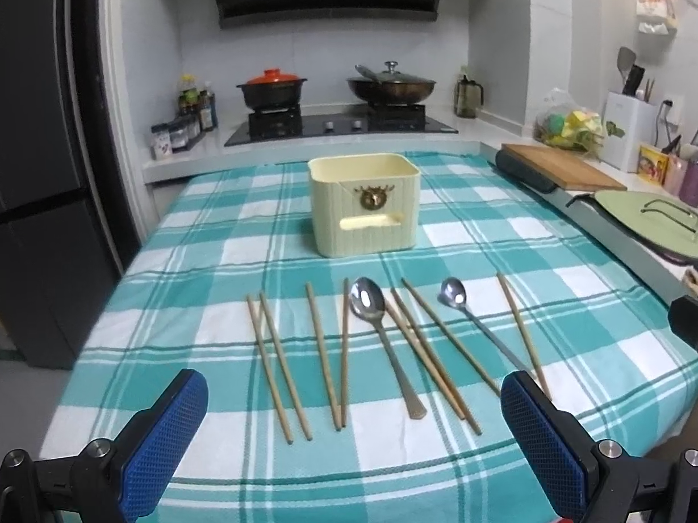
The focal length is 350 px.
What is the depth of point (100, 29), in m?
0.554
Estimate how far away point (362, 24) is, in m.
1.191
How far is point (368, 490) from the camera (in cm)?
24.0
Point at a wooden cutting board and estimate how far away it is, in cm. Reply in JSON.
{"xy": [564, 168], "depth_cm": 69.7}
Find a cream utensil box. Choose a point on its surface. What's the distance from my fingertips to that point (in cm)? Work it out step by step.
Where the fingertips would meet: at (351, 365), depth ≈ 13.1 cm
Cream utensil box: at (362, 195), depth ≈ 48.1 cm
Forward = object depth - fingertip depth = 48.1 - 13.1 = 35.0 cm
Right of the fingertips ≈ 1.5 cm
Down from the fingertips ≈ -14.3 cm
Straight-line distance = √(forward² + right² + down²) = √(35.0² + 1.5² + (-14.3)²) = 37.8 cm
